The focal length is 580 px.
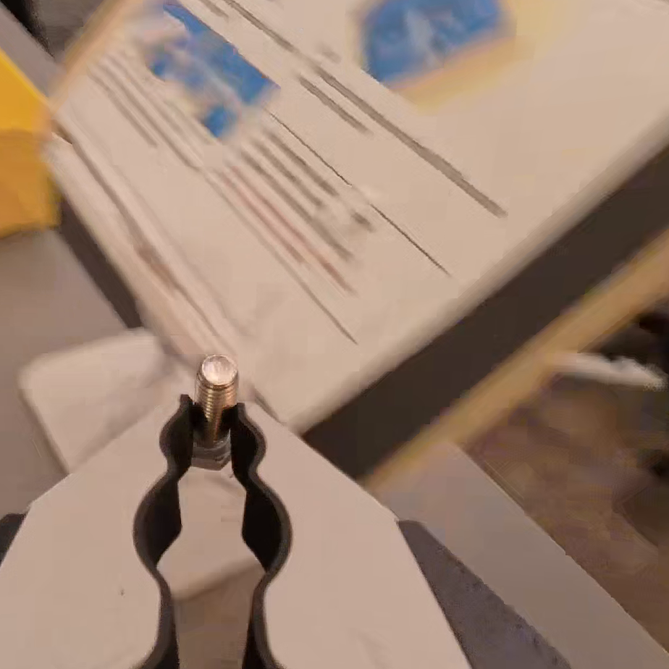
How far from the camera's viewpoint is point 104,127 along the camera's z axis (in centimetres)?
33.4

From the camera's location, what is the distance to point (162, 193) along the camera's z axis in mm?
296

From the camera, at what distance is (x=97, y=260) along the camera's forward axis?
1.800ft

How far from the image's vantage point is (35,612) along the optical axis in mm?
65

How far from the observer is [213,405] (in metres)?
0.128

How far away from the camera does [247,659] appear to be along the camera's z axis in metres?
0.300

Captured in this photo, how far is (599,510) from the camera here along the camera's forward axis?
1489 mm

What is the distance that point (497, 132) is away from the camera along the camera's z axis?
0.809 ft
